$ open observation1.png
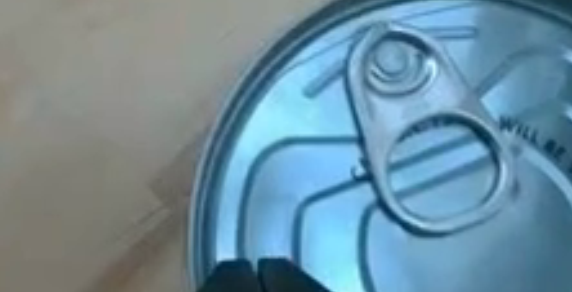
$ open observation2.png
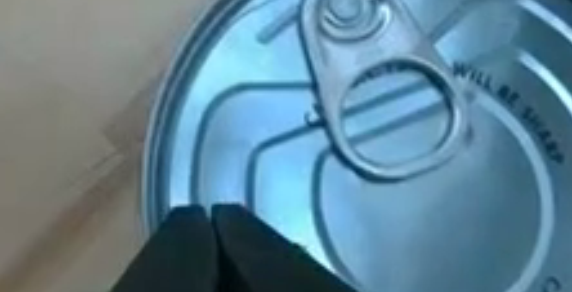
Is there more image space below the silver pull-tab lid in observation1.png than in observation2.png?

no

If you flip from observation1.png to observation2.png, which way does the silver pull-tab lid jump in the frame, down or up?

up

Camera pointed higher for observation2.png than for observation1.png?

no

